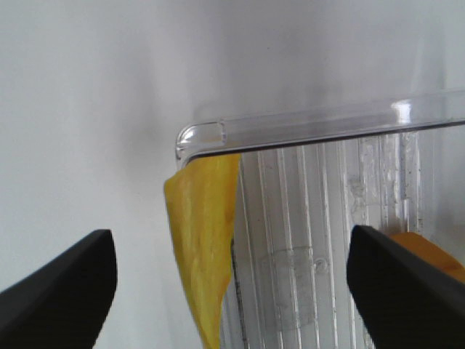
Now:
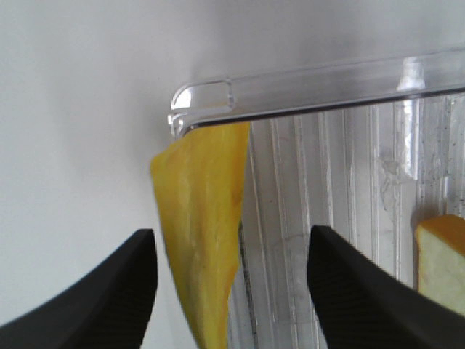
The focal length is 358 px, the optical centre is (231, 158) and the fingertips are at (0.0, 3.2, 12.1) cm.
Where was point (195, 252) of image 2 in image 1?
[194, 257]
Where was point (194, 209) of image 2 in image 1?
[194, 224]
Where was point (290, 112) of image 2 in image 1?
[274, 146]
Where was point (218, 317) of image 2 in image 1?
[212, 316]
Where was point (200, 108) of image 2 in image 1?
[200, 143]
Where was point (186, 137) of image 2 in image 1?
[189, 166]
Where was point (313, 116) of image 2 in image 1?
[292, 149]
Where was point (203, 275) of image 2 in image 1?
[201, 277]
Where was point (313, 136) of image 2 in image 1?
[293, 165]
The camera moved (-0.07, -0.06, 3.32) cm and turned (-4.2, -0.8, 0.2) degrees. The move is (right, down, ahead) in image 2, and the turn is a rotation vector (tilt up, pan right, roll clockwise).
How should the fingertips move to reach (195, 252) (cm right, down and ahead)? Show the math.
Match in image 1: (194, 257)
Lens distortion: small
Without the rotation = (194, 257) rotated by (4.2, 0.8, -0.2) degrees = (200, 229)
Parallax in y = 229 - 252 = -23 px
Pixels from centre = 229 - 158 = 71 px
Depth = (focal length * move down - pixels from centre * move ahead) / parallax = (358 * (-0.06) - 71 * 3.32) / (-23) = (-21.48 - 235.72) / (-23) = -257.2 / (-23) = 11.2 cm
Right of the camera = (x - centre x) * depth / focal length = (195 - 231) * 11.2 / 358 = -1.1 cm
Down from the camera = (y - centre y) * depth / focal length = (252 - 158) * 11.2 / 358 = 2.9 cm
Offset = (right, down, depth) - fingertips = (-1.1, 2.9, 11.2) - (0.0, 3.2, 12.1) = (-1.1, -0.3, -0.9) cm
If I closed now, would that point be between the fingertips? yes
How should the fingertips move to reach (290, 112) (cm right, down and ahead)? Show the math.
Match in image 1: (274, 146)
Lens distortion: small
Without the rotation = (274, 146) rotated by (4.2, 0.8, -0.2) degrees = (279, 119)
Parallax in x = 279 - 290 = -11 px
Pixels from centre = 279 - 231 = 48 px
Depth = (focal length * move right - pixels from centre * move ahead) / parallax = (358 * (-0.07) - 48 * 3.32) / (-11) = (-25.06 - 159.36) / (-11) = -184.42 / (-11) = 16.8 cm
Right of the camera = (x - centre x) * depth / focal length = (290 - 231) * 16.8 / 358 = 2.8 cm
Down from the camera = (y - centre y) * depth / focal length = (112 - 158) * 16.8 / 358 = -2.2 cm
Offset = (right, down, depth) - fingertips = (2.8, -2.2, 16.8) - (0.0, 3.2, 12.1) = (2.8, -5.4, 4.7) cm
If I closed now, would that point be between the fingertips? no
